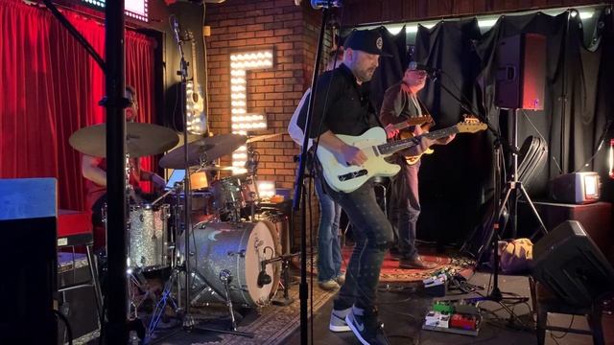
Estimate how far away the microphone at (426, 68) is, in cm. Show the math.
Edge pixels: (408, 64), (440, 74)
True size across the line of sight ≈ 25.2 cm
Size in the image = sqrt((440 - 408)^2 + (74 - 64)^2) = 34 px
Focal length ≈ 530 px
Distance from the camera = focal length * true size / size in the image = 530 * 25.2 / 34 = 392.8 cm
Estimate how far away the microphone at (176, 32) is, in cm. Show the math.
Edge pixels: (173, 15), (180, 44)
True size across the line of sight ≈ 20.5 cm
Size in the image = sqrt((180 - 173)^2 + (44 - 15)^2) = 30 px
Distance from the camera = focal length * true size / size in the image = 530 * 20.5 / 30 = 362.2 cm
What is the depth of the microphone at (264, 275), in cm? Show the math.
Edge pixels: (264, 260), (264, 285)
True size across the line of sight ≈ 17.8 cm
Size in the image = 285 - 260 = 25 px
Distance from the camera = focal length * true size / size in the image = 530 * 17.8 / 25 = 377.4 cm
